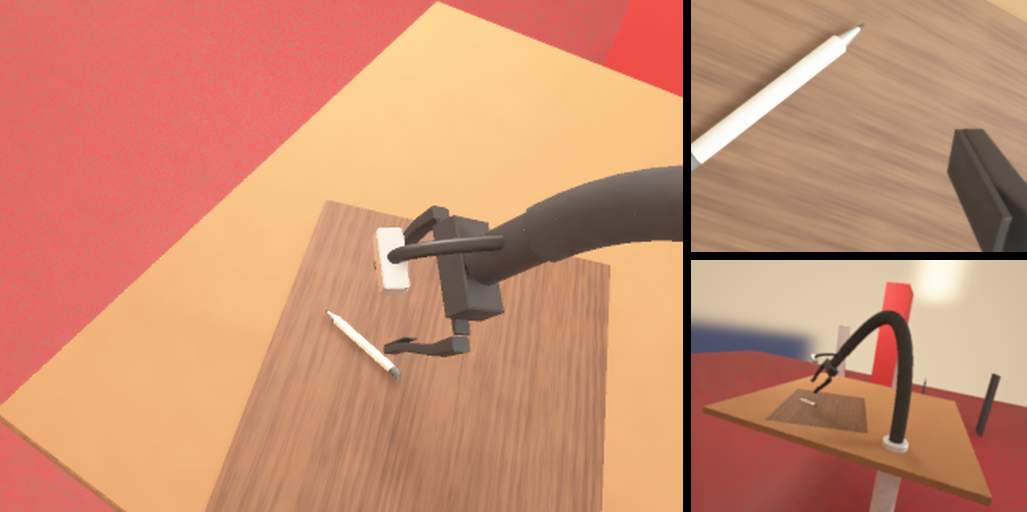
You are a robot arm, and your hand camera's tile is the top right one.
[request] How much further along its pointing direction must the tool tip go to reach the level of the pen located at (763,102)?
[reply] 67 millimeters.
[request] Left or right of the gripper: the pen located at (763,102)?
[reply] Left.
